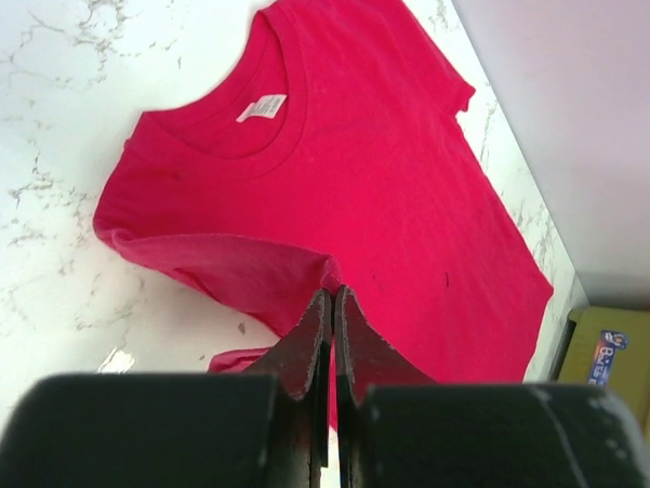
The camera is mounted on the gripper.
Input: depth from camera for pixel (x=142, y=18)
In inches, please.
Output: 12.2 inches
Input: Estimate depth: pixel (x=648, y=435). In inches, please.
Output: 23.3 inches
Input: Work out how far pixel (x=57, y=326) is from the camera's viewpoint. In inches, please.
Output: 11.1 inches
